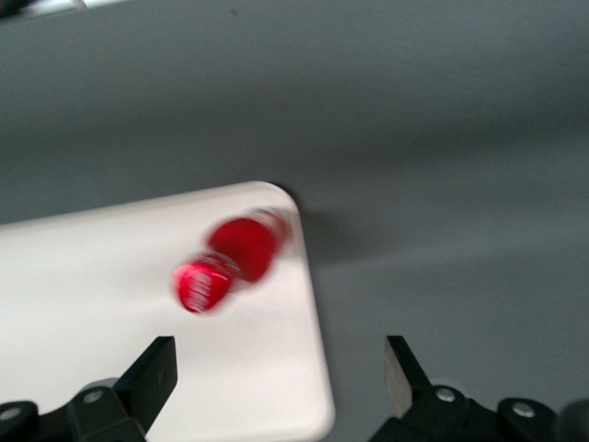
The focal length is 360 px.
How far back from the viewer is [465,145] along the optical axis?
1.101 feet

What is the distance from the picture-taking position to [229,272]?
214mm

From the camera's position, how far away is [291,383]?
0.364 meters

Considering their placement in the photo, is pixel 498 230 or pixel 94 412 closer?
pixel 94 412

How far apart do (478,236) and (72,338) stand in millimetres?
424

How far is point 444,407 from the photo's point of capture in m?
0.089

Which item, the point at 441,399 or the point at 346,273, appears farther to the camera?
the point at 346,273

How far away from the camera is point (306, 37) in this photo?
1.075ft

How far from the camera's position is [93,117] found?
34.0 centimetres

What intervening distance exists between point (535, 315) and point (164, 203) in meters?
0.386

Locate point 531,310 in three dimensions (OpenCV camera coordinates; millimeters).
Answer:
(233, 89, 351)

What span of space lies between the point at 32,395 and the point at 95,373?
0.240ft

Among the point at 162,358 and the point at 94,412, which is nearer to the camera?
the point at 94,412

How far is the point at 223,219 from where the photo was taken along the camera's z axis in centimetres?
34.7

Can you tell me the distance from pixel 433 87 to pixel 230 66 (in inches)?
7.52

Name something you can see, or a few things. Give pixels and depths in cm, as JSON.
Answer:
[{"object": "bottle", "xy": [230, 261], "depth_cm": 22.4}]

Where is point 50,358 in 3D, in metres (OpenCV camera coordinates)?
(-0.260, 0.143, 0.367)

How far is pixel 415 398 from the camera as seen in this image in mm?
100
